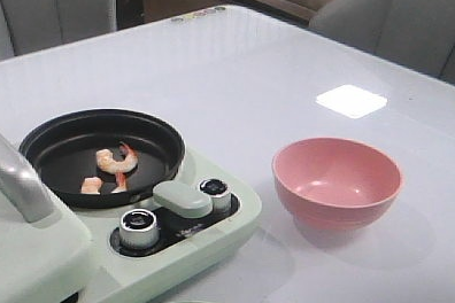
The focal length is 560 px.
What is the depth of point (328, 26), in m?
1.20
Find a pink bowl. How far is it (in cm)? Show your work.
Pixel: (338, 184)
Opposite edges: (275, 183), (401, 183)
Span in the image = 401 - 275 = 126 px
Real span: about 14.0 cm
Depth = focal length * real span / span in the image = 560 * 14.0 / 126 = 62.2 cm
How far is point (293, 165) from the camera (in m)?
0.63
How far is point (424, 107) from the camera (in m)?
0.85
